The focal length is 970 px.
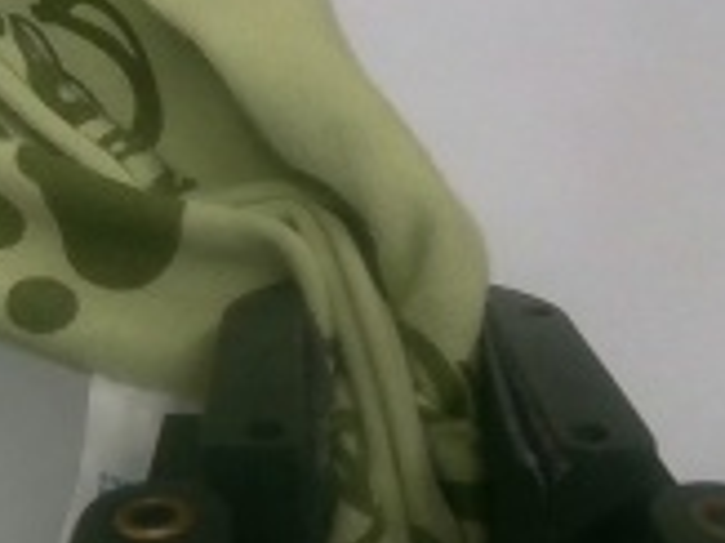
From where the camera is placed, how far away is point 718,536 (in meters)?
0.07

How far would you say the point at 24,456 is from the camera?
226 mm

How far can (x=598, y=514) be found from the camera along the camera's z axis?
0.08 m

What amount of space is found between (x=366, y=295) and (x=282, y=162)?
0.076ft

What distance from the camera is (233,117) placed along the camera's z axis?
0.378 feet

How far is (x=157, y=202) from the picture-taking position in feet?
0.34

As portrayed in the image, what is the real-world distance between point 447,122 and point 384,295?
0.21 m

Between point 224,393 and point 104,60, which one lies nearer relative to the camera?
point 224,393

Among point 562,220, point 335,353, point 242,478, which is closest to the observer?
point 242,478

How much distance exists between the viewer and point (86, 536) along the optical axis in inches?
2.64

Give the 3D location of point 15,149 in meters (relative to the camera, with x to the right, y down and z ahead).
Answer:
(-0.036, -0.013, 0.099)

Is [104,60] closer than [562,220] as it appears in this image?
Yes

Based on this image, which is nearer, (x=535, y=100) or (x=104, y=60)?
(x=104, y=60)

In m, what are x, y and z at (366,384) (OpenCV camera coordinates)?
(0.000, 0.011, 0.095)

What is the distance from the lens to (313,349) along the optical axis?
92mm

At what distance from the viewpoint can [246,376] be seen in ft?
0.28

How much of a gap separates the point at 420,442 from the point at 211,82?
0.05 m

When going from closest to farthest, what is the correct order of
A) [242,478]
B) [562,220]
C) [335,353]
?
[242,478] < [335,353] < [562,220]

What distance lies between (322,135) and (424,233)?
0.01m

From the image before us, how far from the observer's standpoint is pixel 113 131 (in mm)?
107

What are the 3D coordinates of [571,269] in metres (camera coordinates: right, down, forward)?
(0.066, 0.000, 0.317)
